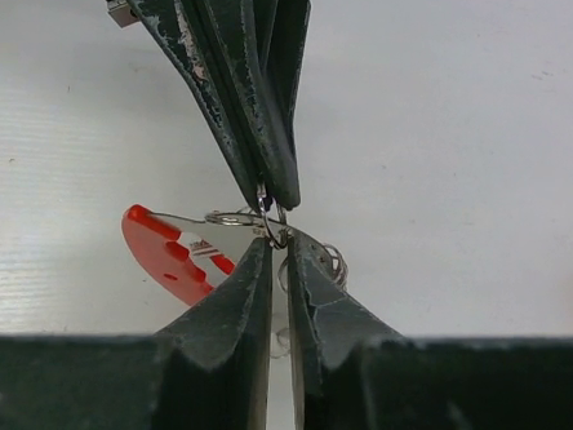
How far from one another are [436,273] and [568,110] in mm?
225

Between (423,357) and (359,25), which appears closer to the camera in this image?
(423,357)

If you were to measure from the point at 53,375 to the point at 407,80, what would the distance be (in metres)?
0.395

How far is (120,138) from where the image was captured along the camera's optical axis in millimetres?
303

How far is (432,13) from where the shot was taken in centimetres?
43.7

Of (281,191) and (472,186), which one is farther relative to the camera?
(472,186)

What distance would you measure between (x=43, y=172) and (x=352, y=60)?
0.236 meters

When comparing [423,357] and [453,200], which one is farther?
[453,200]

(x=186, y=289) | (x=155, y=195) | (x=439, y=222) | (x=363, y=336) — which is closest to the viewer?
(x=363, y=336)

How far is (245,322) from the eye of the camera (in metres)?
0.085

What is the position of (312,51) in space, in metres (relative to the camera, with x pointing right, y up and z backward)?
(0.020, 0.125, -0.378)

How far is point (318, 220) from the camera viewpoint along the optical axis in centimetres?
32.0

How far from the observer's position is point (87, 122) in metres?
0.302

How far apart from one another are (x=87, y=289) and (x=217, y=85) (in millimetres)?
175

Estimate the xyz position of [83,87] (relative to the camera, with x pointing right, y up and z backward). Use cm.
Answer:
(-12.7, 8.0, -31.0)

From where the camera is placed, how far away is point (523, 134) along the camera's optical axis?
40.5 centimetres

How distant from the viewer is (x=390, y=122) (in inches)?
14.56

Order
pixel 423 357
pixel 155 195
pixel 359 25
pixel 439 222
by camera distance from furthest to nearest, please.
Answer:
pixel 359 25, pixel 439 222, pixel 155 195, pixel 423 357

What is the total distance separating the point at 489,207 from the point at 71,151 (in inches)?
11.17

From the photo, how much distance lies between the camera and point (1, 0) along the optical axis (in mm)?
320

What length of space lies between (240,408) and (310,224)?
0.257 metres

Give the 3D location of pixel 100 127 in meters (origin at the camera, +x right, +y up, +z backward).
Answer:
(-0.113, 0.053, -0.302)

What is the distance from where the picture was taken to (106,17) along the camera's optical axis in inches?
13.26
